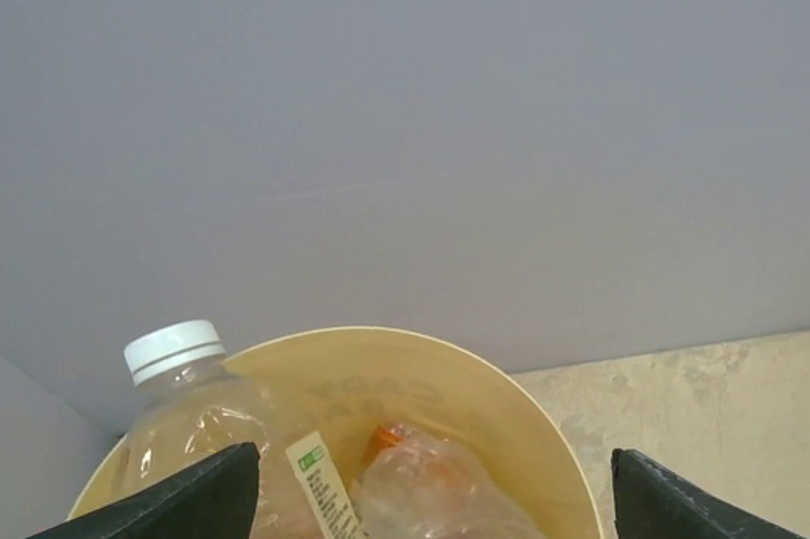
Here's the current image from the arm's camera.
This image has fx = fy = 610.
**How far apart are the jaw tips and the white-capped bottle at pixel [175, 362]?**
About 6.4 in from the white-capped bottle at pixel [175, 362].

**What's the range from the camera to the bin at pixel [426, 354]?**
Maybe 12.3 in.

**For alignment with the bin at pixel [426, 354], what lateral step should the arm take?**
From here, 0.5 in left.

